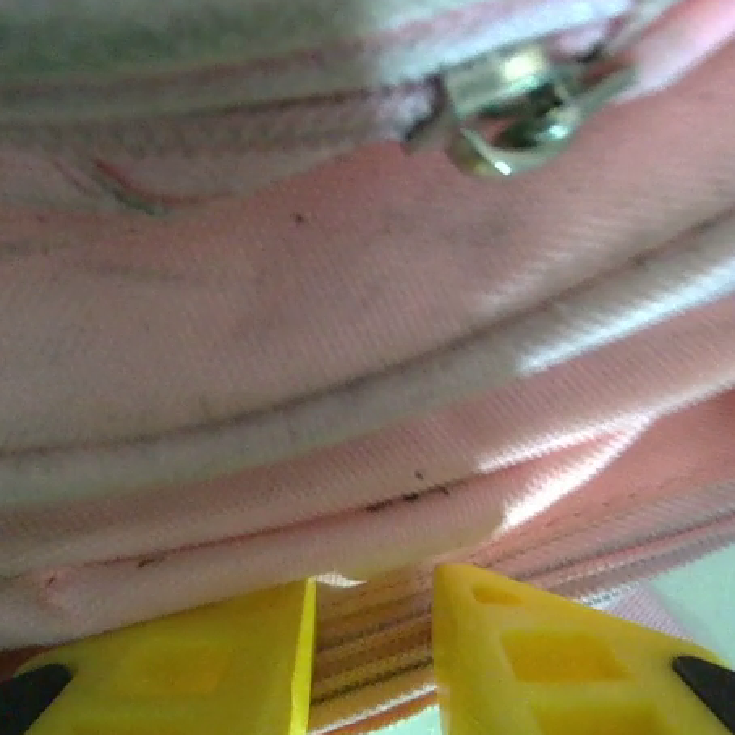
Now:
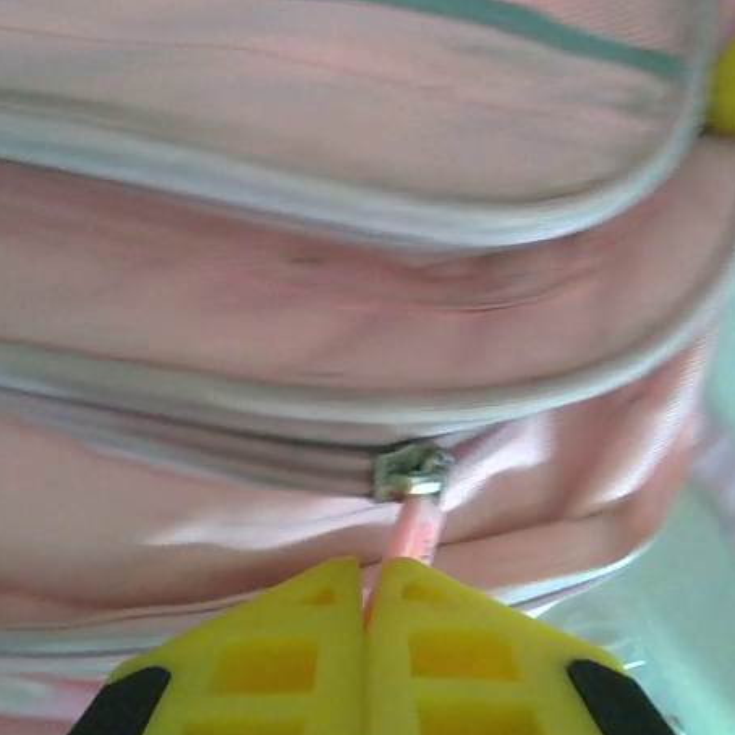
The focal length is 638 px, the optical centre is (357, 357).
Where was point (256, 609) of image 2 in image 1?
on the gripper
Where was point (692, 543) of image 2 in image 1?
out of view
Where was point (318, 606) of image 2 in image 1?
on the gripper
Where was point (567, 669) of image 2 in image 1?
on the gripper
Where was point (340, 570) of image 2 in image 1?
on the gripper
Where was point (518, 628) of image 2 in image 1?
on the gripper
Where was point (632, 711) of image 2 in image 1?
on the gripper
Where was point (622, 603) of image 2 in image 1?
out of view
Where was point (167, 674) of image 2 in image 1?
on the gripper
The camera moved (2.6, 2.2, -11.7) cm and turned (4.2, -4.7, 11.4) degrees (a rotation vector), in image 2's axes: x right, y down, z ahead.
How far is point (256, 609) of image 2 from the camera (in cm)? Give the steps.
Match in image 1: it moves with the camera, so can't triangulate
Depth by eye ≈ 7.6 cm
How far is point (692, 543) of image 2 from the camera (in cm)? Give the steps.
Match in image 1: out of view, so can't triangulate
Depth by eye ≈ 26.8 cm
